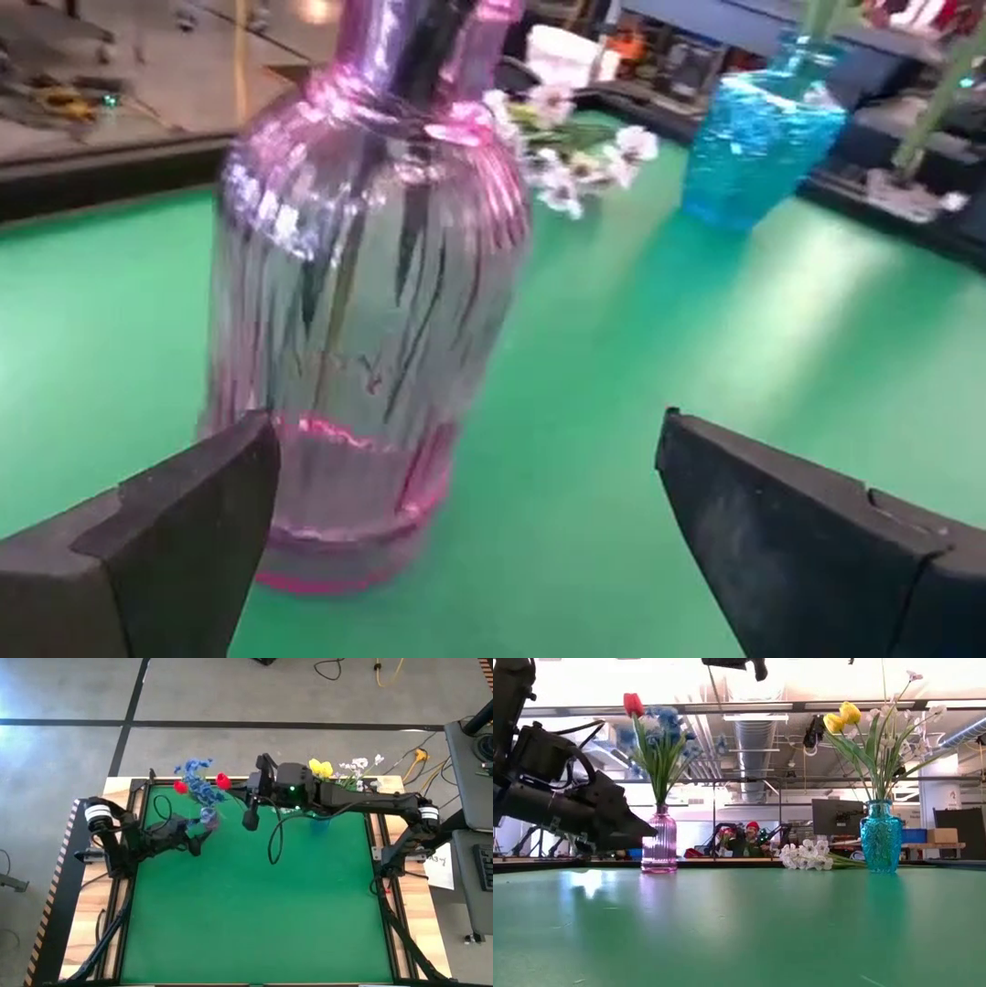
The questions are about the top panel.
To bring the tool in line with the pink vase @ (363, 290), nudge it left.
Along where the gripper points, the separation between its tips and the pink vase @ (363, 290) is 0.7 centimetres.
